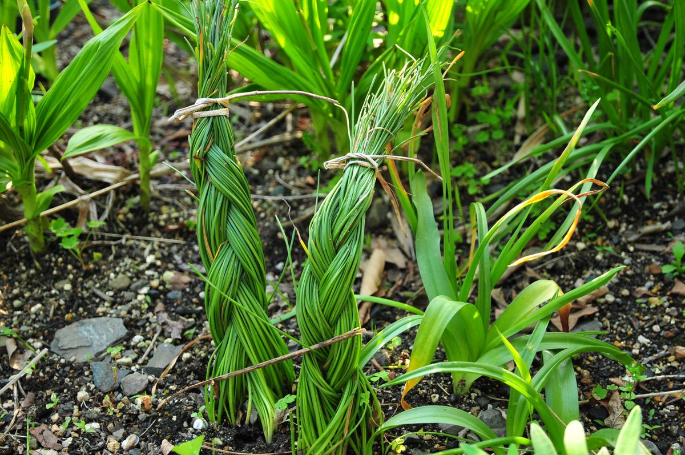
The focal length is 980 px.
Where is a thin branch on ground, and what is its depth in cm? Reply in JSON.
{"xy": [266, 363], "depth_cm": 66.9}
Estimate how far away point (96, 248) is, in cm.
89.9
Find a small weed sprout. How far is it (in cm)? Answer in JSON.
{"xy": [73, 238], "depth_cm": 85.5}
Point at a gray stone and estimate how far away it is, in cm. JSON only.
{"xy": [88, 338], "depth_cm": 81.4}
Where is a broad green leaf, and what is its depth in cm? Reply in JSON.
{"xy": [428, 242], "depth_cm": 74.6}
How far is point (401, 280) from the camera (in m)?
0.875
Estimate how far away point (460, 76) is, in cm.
96.9
